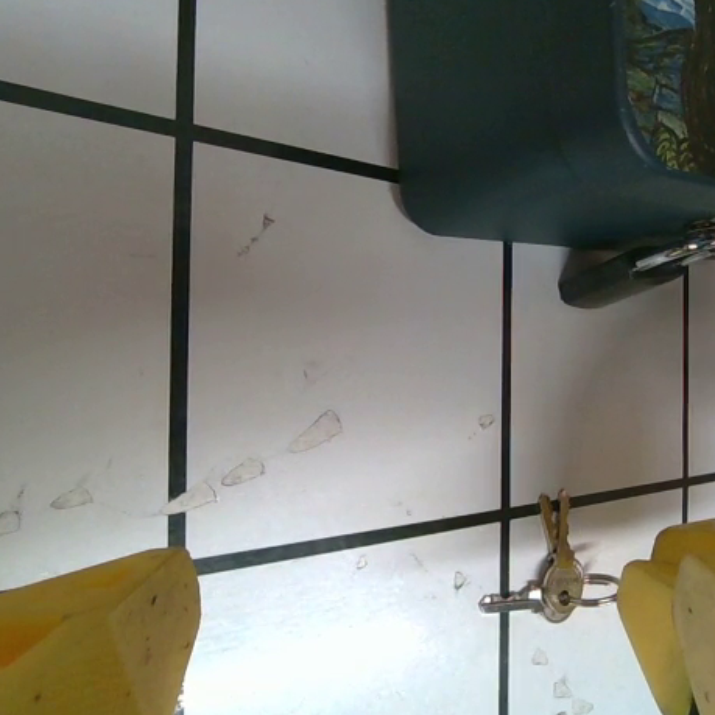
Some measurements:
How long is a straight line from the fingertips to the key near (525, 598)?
around 118mm
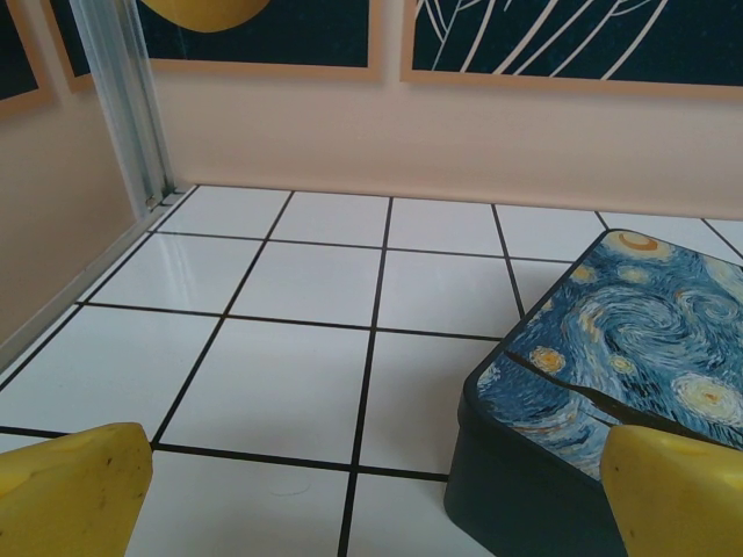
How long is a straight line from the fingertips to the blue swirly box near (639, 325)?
around 148mm
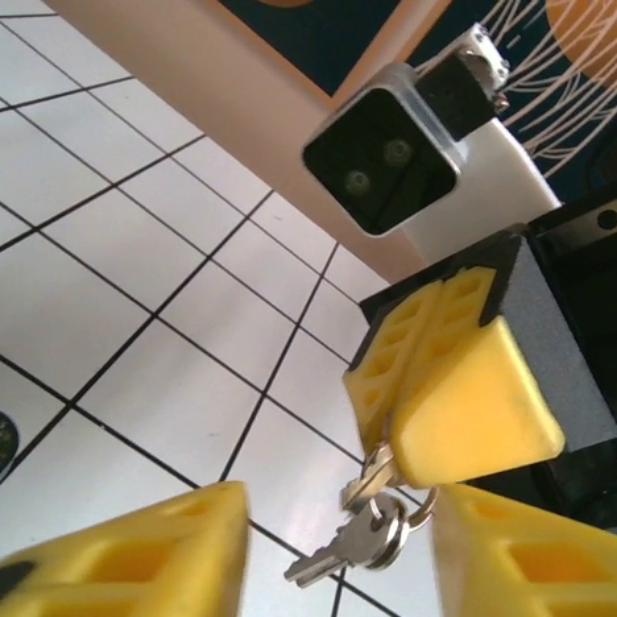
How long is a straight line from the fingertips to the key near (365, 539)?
around 22mm
